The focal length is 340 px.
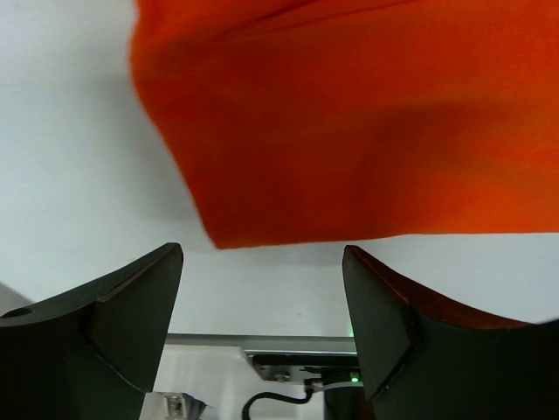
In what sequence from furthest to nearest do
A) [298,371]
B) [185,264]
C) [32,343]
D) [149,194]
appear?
1. [298,371]
2. [185,264]
3. [149,194]
4. [32,343]

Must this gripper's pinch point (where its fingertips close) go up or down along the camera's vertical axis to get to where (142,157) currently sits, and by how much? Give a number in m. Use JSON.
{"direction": "up", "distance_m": 0.039}

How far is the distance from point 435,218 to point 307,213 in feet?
0.179

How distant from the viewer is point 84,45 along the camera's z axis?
0.331 ft

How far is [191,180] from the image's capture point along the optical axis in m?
0.144

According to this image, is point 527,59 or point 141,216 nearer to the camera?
point 527,59

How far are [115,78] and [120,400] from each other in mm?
96

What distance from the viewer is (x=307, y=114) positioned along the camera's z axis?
11.2 centimetres

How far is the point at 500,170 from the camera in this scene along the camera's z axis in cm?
12.2

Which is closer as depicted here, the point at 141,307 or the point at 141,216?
the point at 141,307

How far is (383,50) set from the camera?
0.093 metres

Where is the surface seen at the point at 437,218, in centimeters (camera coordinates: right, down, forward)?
(7.0, 0.2, 14.5)

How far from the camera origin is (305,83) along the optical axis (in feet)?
0.340

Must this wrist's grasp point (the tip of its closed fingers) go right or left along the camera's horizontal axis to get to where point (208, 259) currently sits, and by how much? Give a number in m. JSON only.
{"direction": "left", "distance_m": 0.032}

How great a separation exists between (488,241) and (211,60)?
5.74 inches

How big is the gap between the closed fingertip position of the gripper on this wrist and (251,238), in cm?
2.5

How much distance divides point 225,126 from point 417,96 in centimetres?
6.3

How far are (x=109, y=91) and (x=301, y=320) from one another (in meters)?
0.204

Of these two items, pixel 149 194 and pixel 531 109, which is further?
pixel 149 194

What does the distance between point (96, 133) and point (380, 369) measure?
0.126 m

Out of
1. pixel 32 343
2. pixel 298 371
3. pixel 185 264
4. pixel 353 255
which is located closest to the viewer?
pixel 32 343

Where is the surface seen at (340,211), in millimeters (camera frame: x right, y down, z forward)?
(29, -1, 150)

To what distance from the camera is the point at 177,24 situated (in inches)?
3.64

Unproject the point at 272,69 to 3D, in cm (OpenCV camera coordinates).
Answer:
(0.0, -4.2, 10.1)

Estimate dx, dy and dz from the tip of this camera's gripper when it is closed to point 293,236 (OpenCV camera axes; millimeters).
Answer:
(15, -5, 20)

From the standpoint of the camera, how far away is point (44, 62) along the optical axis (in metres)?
0.106

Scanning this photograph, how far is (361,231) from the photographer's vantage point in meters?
0.159
